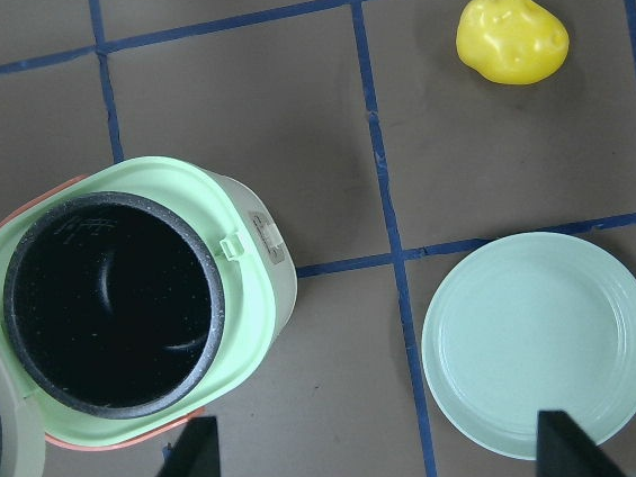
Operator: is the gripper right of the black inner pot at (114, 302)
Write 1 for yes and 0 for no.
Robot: 1
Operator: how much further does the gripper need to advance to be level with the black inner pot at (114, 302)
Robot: 267 millimeters
